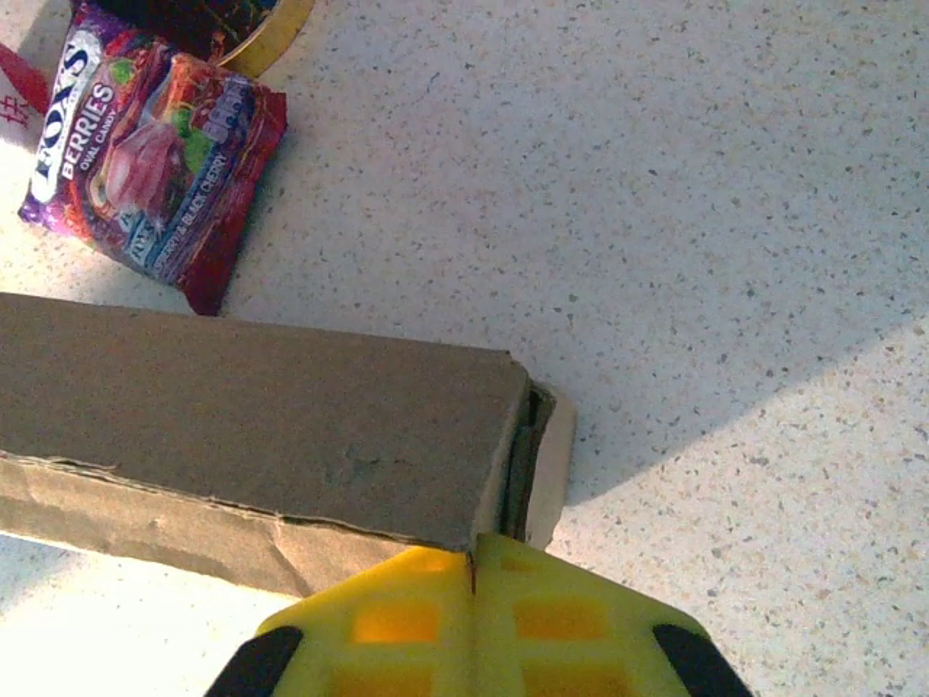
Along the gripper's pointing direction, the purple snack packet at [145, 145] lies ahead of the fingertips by 23 centimeters.
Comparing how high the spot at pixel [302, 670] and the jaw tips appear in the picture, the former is lower.
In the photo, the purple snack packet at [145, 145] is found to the left of the gripper.
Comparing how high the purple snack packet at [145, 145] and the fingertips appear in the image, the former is higher.
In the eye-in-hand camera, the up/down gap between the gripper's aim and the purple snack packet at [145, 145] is 4 centimeters up.
